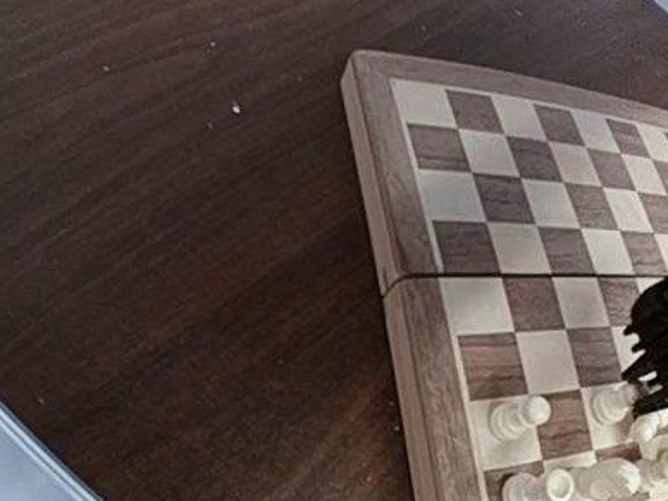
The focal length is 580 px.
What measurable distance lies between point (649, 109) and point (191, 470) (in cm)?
38.9

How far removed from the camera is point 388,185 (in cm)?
27.4

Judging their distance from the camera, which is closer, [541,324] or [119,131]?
[541,324]

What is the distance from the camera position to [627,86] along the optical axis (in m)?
0.431

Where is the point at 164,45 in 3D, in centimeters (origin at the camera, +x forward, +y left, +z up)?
(31.7, 9.8, 12.1)

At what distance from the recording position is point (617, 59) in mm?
449

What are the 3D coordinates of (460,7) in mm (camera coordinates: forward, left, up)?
(412, -95, 187)

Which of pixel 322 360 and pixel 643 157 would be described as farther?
pixel 643 157

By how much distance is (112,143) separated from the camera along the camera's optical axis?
0.276 metres

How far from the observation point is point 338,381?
0.248 metres

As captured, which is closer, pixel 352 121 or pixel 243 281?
pixel 243 281

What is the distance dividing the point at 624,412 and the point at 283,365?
164mm

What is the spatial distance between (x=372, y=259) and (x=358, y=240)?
1.2cm

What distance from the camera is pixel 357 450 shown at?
0.235 m

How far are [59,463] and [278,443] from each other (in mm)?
90

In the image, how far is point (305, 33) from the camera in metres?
0.351

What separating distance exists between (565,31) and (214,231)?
1.161ft

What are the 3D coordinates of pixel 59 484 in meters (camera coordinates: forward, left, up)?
(0.195, 0.108, -0.088)

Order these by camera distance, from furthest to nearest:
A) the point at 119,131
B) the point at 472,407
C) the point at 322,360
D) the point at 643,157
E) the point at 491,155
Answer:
the point at 643,157 → the point at 491,155 → the point at 119,131 → the point at 322,360 → the point at 472,407

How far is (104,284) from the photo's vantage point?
9.49 inches

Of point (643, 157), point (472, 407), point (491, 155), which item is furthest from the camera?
point (643, 157)

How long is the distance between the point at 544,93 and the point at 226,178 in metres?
0.208

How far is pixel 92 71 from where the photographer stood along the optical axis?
0.970ft
